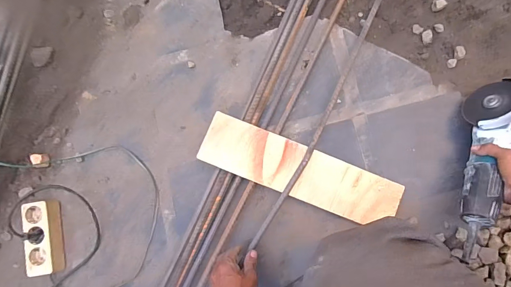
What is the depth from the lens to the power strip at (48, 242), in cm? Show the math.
Opposite edges: (40, 200), (46, 275)
Physical span parallel to the image plane ≈ 16.4 cm
Apparent span = √((46 − 40)² + (275 − 200)²) = 75 px
Focal length ≈ 330 px
Depth = focal length × physical span ÷ apparent span = 330 × 16.4 ÷ 75 = 72.2 cm
